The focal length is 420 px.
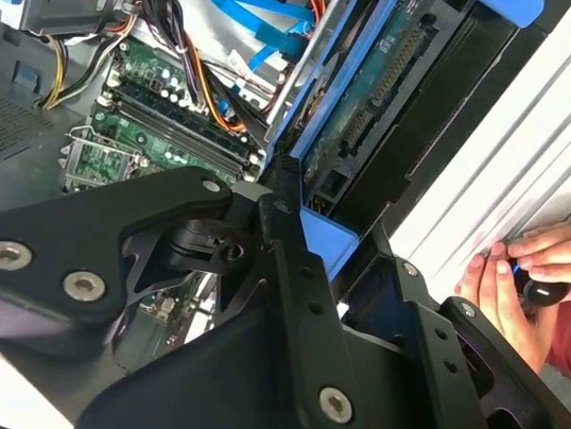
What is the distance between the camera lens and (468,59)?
112 millimetres

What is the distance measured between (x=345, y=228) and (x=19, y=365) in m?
0.088

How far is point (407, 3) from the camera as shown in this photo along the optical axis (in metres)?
0.122

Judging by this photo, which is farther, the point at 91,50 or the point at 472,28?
the point at 91,50

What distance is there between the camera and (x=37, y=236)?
7.1 centimetres

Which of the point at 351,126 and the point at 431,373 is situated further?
the point at 351,126

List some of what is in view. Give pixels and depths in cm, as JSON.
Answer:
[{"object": "disk", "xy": [381, 91], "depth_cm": 12.1}]

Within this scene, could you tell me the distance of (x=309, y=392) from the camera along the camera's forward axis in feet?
0.202

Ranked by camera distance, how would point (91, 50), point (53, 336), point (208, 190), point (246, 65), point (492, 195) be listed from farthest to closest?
point (492, 195) > point (91, 50) > point (246, 65) > point (208, 190) > point (53, 336)

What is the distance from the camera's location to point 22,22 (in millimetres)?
244

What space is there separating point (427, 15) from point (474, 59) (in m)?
0.018

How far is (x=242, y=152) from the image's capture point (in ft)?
1.316

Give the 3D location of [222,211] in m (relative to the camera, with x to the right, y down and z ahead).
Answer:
(-0.016, -0.001, 0.110)

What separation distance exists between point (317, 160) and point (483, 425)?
3.58 inches

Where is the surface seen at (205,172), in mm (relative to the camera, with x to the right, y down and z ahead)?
(-21, -11, 114)

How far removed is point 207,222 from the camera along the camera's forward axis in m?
0.107

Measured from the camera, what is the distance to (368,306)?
0.122 metres

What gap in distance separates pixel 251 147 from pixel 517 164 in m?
0.269
